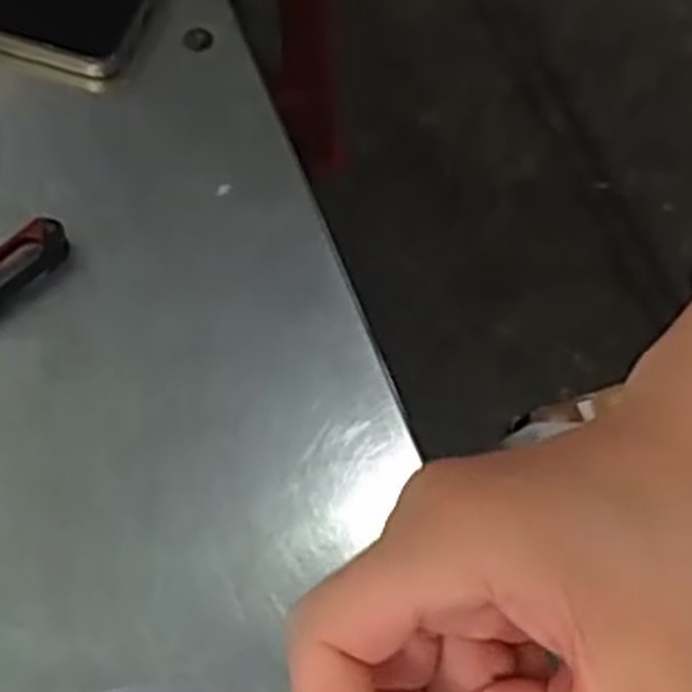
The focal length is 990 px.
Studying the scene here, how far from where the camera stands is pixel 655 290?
1222 mm

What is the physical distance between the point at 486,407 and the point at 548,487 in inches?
36.86

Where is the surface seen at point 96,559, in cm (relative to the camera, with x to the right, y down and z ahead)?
(-8.8, 7.6, 34.2)

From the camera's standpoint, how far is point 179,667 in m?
0.327

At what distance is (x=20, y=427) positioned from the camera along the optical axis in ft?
1.177

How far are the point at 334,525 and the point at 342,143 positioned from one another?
95.9 cm

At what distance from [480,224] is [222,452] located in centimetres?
93.0

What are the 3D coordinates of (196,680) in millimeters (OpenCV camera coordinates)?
(-50, 113, 325)

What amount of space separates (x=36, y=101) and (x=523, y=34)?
3.399 ft

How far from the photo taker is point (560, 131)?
1.319 meters

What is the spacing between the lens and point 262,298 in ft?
1.313

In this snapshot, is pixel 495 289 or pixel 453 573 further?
pixel 495 289

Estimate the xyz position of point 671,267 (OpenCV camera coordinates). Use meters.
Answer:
(0.385, -0.091, 1.235)

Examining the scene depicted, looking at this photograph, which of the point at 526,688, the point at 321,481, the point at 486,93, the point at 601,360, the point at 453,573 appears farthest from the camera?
the point at 486,93

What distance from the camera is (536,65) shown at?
1.347 m

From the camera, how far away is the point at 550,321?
1.204m

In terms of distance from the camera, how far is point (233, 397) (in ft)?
1.258

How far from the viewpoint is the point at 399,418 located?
15.08 inches

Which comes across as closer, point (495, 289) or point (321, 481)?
point (321, 481)

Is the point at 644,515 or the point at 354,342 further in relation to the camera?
the point at 354,342

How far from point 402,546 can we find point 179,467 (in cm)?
18.2

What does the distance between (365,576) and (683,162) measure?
125.3 centimetres

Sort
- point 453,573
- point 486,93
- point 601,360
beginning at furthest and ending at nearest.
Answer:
point 486,93
point 601,360
point 453,573
